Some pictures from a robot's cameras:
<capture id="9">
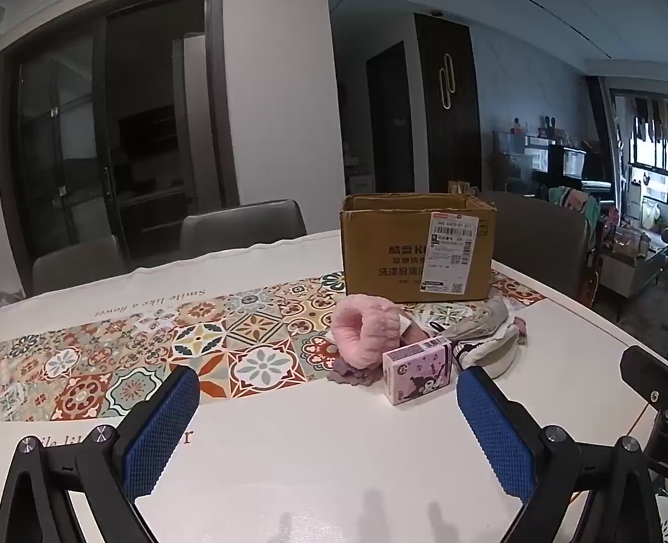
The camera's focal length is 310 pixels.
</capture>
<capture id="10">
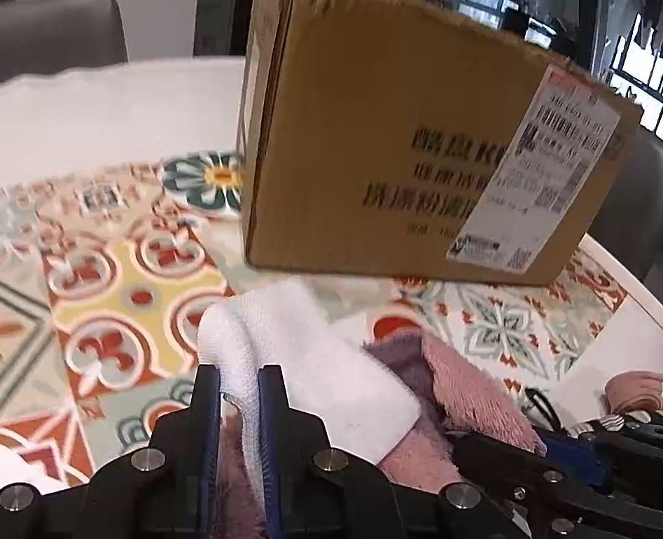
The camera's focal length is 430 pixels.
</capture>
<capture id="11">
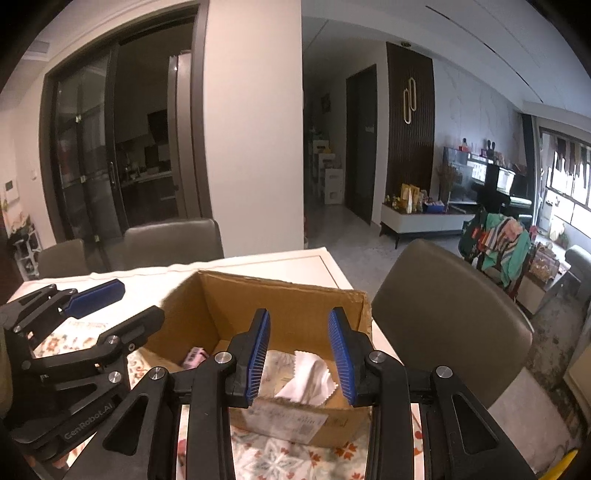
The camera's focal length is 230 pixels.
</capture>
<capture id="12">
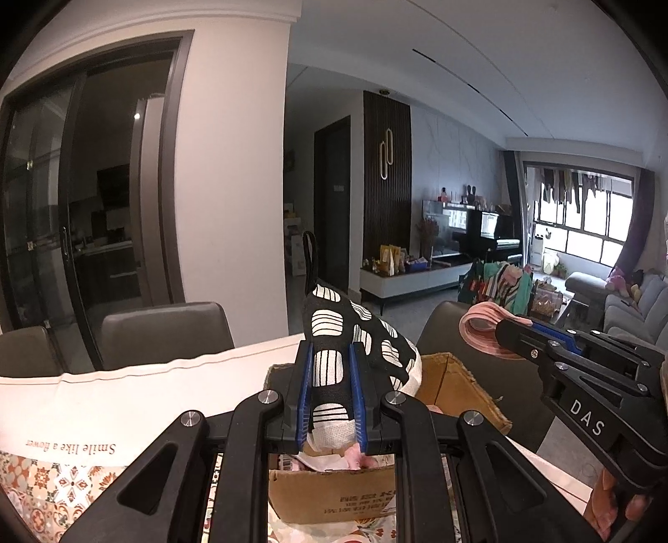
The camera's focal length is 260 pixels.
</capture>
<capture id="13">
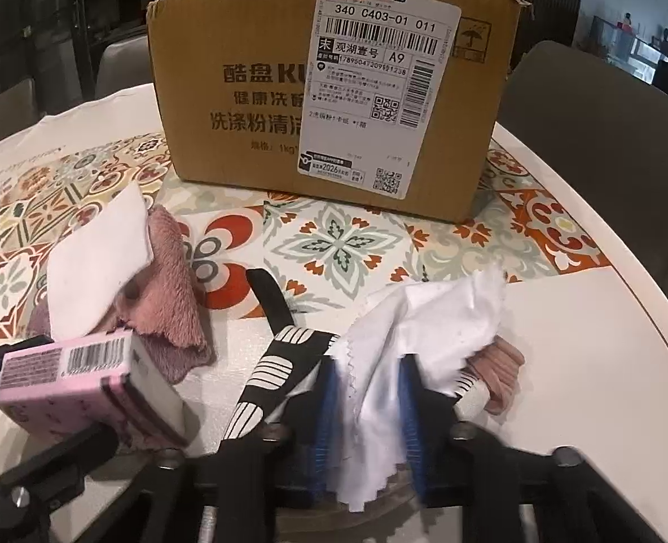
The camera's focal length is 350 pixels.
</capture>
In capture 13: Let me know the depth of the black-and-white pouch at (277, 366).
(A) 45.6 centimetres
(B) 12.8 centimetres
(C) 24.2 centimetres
B
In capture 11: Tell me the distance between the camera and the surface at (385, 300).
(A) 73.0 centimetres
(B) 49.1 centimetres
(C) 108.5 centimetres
B
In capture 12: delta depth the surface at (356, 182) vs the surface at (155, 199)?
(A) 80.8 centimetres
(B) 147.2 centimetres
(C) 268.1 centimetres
B
